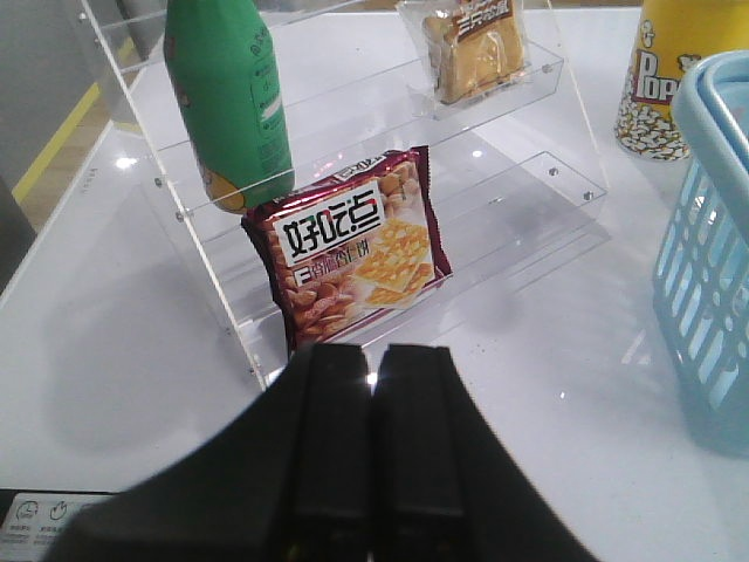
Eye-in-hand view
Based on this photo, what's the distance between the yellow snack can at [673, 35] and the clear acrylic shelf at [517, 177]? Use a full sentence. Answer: From the yellow snack can at [673, 35] to the clear acrylic shelf at [517, 177] it is 181 millimeters.
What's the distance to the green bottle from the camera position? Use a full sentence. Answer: The depth at the green bottle is 333 millimeters.
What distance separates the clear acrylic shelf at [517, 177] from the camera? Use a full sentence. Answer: The z-distance from the camera to the clear acrylic shelf at [517, 177] is 589 millimeters.
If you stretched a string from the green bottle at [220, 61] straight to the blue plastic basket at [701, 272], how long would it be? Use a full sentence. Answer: The 3D distance between the green bottle at [220, 61] and the blue plastic basket at [701, 272] comes to 328 millimeters.
